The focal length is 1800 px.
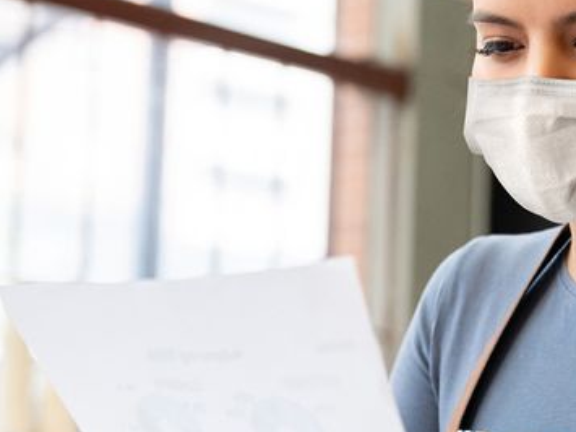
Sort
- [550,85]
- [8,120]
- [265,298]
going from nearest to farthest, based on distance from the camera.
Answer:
[265,298], [550,85], [8,120]

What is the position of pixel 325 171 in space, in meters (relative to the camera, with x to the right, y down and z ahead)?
(0.14, -0.17, 6.71)

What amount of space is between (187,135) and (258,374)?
566 centimetres

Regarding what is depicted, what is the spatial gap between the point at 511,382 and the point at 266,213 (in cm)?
526

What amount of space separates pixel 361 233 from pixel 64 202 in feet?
3.45

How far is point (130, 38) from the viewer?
6390 millimetres

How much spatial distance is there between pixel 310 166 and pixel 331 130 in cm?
16

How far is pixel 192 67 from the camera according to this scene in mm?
6524

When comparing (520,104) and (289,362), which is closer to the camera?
(289,362)

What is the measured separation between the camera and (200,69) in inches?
257

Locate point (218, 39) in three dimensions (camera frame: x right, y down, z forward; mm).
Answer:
(-244, -625, 6484)

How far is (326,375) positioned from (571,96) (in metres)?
0.55

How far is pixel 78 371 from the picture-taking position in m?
1.04

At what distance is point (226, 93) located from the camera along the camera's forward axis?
656 cm

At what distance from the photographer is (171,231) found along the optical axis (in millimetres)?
6542

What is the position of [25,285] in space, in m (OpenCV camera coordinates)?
(-0.15, 0.04, 1.03)

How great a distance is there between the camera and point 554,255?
151cm

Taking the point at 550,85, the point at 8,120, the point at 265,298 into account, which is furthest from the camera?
the point at 8,120

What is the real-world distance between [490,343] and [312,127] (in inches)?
206

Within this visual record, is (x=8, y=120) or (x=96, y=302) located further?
(x=8, y=120)

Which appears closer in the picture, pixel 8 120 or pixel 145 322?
pixel 145 322

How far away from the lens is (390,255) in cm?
642

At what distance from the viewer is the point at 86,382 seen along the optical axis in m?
1.04
